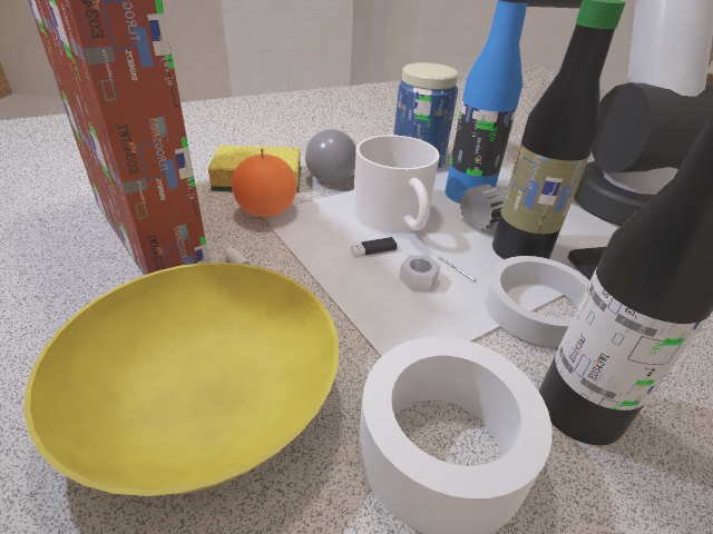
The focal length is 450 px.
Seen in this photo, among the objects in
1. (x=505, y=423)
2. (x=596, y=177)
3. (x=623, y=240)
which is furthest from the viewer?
(x=596, y=177)

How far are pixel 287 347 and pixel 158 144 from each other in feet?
0.60

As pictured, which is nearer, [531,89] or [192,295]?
[192,295]

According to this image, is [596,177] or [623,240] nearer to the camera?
[623,240]

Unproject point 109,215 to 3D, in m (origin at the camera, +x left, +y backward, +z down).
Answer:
(0.250, -0.460, -0.052)

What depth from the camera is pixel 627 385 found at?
10.56 inches

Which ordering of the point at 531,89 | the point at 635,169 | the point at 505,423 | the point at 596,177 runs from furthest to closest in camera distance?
the point at 531,89, the point at 596,177, the point at 635,169, the point at 505,423

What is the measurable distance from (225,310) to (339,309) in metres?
0.10

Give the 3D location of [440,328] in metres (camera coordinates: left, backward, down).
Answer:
(-0.071, -0.383, 0.052)

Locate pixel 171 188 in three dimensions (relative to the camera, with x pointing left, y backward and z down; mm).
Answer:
(150, -367, -63)

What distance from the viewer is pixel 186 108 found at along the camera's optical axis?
77.5 cm

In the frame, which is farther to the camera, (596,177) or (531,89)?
(531,89)

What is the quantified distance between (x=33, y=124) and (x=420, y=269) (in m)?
0.64

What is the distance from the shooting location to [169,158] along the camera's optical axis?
0.35 meters

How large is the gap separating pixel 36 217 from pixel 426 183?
1.371 feet

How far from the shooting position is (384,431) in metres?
0.25

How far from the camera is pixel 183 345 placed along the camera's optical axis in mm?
350

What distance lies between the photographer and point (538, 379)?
348mm

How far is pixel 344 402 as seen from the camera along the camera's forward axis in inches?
12.72

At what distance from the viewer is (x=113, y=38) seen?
11.44 inches

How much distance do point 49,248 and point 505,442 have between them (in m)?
0.45

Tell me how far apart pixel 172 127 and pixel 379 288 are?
0.22m

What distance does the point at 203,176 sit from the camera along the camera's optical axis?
0.58m
